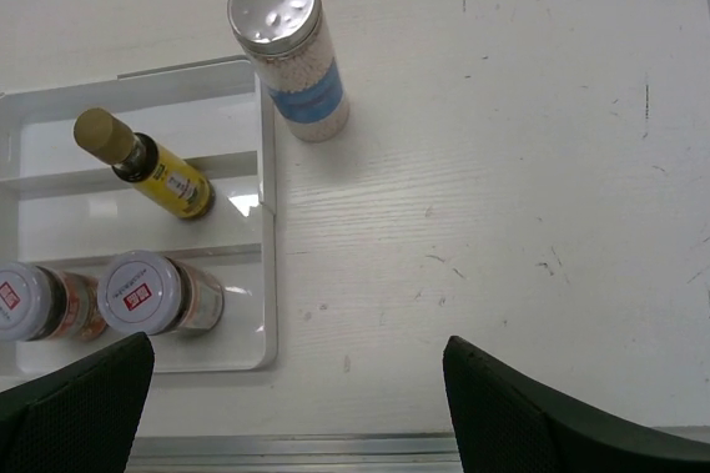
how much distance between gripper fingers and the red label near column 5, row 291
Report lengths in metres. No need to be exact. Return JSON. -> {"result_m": 0.31}
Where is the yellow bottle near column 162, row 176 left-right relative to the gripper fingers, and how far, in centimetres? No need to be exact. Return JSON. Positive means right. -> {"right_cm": -11}
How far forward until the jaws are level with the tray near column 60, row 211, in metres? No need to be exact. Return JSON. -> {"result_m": 0.28}
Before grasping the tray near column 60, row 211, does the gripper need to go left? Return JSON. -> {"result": true}
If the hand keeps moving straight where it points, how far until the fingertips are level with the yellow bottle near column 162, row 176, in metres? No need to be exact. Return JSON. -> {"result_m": 0.21}
